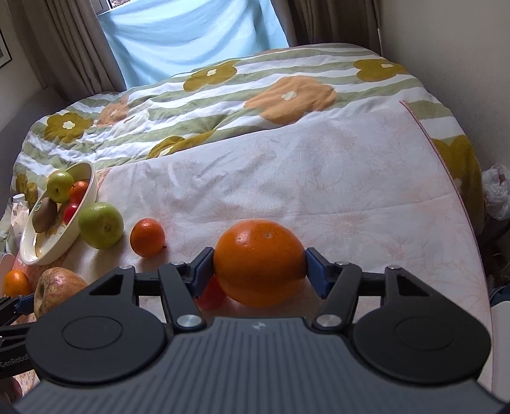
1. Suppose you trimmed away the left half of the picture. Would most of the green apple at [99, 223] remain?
no
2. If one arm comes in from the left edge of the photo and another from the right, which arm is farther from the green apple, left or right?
right
